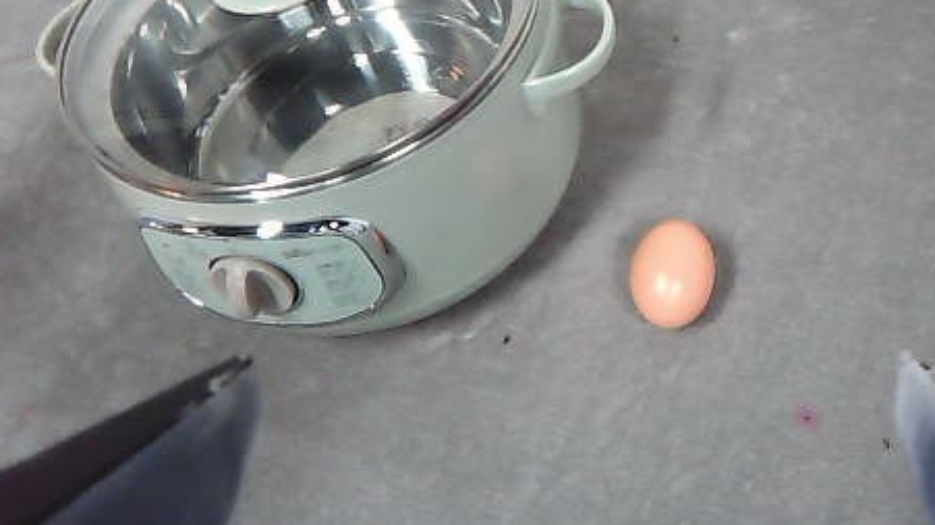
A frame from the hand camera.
How big is the sideways gap from the hand to the pot at pixel (334,185), and which way? No need to be exact. Don't use digits. eleven centimetres left
In the direction the gripper is pointing, how far off is the pot at pixel (334,185)? No need to be exact. Don't use digits. twenty-six centimetres
